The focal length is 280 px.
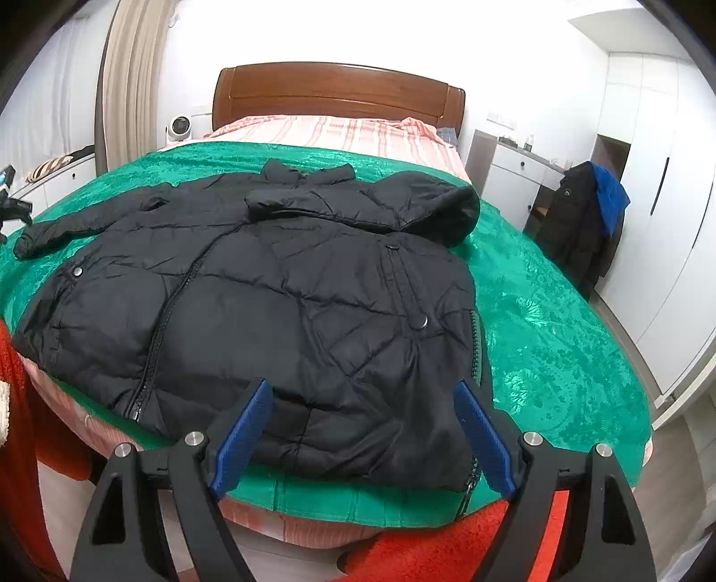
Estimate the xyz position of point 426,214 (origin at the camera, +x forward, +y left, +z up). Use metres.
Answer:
(0.347, -0.090, 0.120)

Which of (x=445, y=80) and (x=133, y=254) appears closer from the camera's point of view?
(x=133, y=254)

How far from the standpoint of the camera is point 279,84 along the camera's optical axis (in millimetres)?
1471

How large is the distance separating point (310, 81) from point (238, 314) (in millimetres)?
2056

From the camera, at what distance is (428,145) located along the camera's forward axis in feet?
4.994

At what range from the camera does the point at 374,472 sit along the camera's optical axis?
15.1cm

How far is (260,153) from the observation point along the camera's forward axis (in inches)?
35.08

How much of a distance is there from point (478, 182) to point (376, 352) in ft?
6.334

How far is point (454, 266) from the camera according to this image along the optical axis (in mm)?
305

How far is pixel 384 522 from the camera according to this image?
0.153 metres

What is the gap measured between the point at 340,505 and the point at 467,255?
0.389 meters

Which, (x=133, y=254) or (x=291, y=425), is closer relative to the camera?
(x=291, y=425)

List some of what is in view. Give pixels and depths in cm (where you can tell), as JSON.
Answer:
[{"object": "wooden headboard", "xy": [336, 90], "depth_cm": 150.9}, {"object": "blue hood", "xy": [610, 195]}, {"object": "large black puffer jacket", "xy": [278, 296], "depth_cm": 22.1}]

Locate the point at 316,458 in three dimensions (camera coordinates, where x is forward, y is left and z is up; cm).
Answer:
(15.5, 2.7, -9.8)

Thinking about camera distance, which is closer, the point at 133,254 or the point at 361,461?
the point at 361,461

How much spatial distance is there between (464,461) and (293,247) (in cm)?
24.2

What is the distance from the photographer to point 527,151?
5.047 ft

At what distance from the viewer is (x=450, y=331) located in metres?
0.214
